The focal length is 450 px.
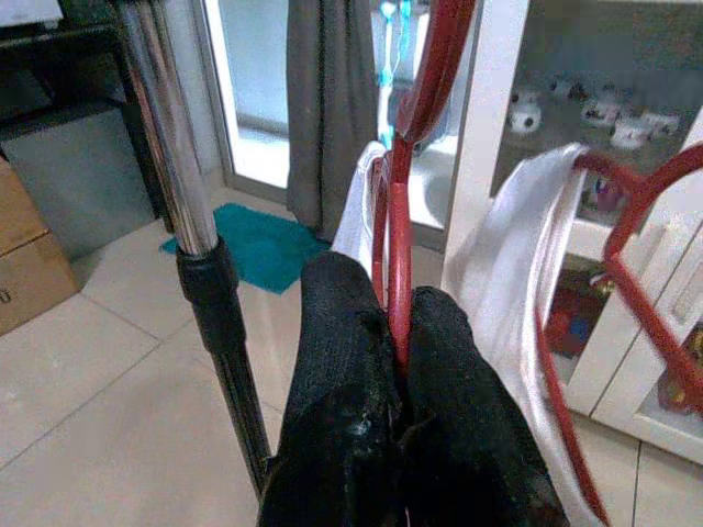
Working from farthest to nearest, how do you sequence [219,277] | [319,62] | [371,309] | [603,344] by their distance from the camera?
1. [319,62]
2. [603,344]
3. [219,277]
4. [371,309]

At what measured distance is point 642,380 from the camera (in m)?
0.763

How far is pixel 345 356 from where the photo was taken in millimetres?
65

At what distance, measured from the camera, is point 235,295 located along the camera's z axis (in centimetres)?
25.5

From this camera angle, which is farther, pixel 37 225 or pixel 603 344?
pixel 37 225

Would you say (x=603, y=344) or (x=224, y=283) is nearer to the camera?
(x=224, y=283)

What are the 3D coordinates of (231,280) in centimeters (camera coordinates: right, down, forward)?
(-6.9, 1.3, 24.7)

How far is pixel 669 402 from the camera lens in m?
0.823

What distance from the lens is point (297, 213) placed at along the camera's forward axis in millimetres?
1242

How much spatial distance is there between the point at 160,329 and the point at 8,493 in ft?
1.363

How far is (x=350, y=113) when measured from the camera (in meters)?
1.043

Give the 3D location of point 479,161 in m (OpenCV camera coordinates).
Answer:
(0.205, -0.157, 0.720)

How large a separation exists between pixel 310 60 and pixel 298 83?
0.064 metres

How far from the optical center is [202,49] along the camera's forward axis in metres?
1.383

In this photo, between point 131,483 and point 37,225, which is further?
point 37,225

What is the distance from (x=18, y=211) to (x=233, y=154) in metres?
0.675

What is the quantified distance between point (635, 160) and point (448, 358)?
737 mm

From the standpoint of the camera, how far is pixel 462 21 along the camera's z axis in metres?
0.062

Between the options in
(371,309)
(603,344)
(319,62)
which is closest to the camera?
(371,309)

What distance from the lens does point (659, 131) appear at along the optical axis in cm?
62.4

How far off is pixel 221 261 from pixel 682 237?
0.655m

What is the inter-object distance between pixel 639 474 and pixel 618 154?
1.970 feet

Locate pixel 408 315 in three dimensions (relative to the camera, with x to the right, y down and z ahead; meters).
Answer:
(0.009, 0.010, 0.075)
